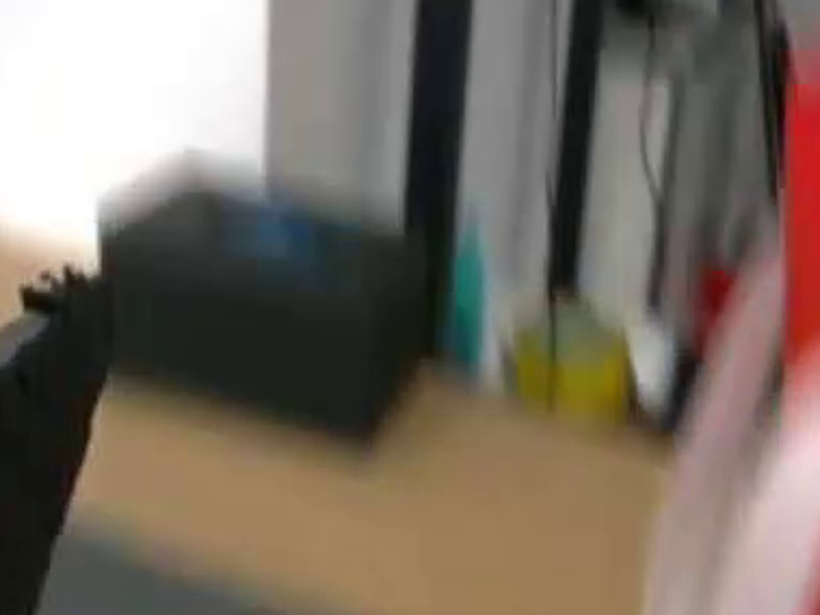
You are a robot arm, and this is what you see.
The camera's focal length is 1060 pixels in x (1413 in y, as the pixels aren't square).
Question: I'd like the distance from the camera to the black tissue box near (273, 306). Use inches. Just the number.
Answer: 27

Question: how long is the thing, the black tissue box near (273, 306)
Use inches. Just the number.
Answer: 9

